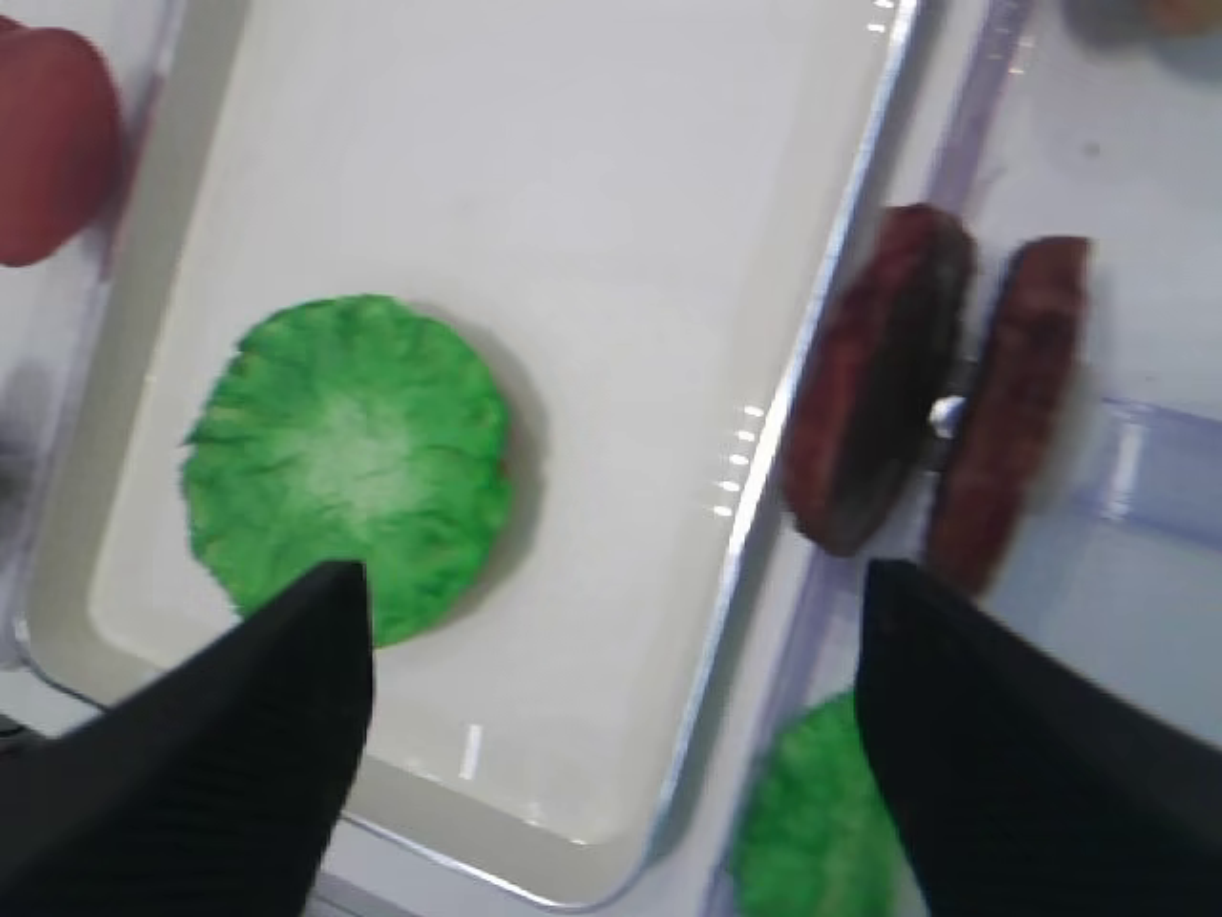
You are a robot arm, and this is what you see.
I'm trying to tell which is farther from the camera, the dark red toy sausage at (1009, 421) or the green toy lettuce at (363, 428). the green toy lettuce
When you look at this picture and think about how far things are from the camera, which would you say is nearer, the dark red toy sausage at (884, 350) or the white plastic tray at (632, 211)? the dark red toy sausage
